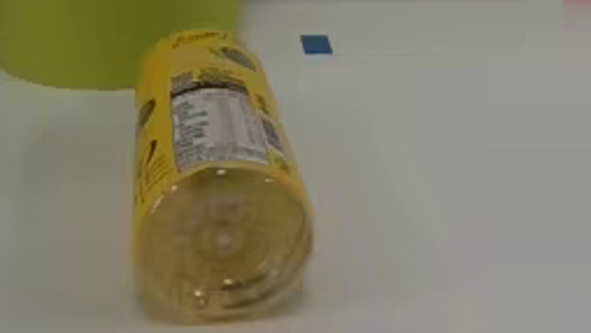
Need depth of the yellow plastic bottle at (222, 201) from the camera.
Maybe 30.9 centimeters.

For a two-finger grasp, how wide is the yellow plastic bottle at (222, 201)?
Around 5.8 centimeters across.

